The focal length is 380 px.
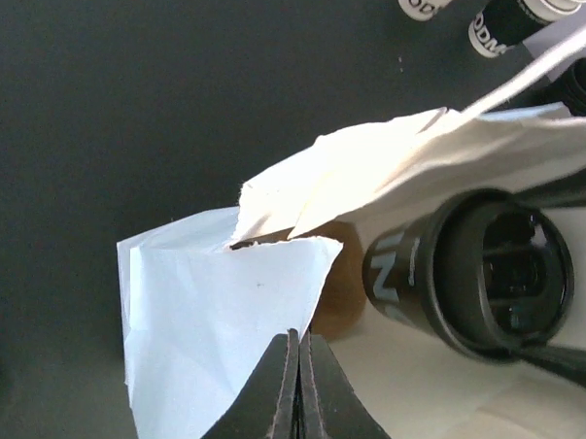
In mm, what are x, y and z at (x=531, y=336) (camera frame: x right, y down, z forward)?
(112, 55, 176)

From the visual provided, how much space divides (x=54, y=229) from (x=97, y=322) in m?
0.090

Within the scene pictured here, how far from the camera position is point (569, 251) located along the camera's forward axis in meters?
0.186

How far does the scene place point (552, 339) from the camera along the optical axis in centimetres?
18.8

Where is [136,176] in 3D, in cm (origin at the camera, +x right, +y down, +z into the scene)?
(-14.9, -4.1, 36.3)

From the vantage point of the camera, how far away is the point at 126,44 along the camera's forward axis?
384 mm

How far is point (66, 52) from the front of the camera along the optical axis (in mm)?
365

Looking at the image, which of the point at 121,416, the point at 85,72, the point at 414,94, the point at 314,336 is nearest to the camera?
the point at 314,336

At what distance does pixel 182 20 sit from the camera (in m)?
0.407

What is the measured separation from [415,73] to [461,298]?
0.401 metres

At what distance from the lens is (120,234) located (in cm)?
34.9

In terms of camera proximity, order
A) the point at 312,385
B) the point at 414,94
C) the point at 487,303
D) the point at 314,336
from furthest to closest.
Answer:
the point at 414,94 → the point at 487,303 → the point at 314,336 → the point at 312,385

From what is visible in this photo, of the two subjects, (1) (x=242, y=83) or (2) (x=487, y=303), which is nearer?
(2) (x=487, y=303)

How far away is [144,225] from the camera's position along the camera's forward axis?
0.357m

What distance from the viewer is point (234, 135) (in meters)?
0.401

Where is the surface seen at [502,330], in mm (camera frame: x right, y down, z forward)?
(95, 50, 171)

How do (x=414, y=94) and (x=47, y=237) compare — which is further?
(x=414, y=94)

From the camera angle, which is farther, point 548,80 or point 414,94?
point 548,80

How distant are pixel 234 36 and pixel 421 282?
0.356 metres

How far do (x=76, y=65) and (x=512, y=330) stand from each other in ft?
1.362

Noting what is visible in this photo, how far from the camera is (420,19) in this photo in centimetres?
51.3

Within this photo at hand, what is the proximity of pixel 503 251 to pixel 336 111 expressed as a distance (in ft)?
0.989

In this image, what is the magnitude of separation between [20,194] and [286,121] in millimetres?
262
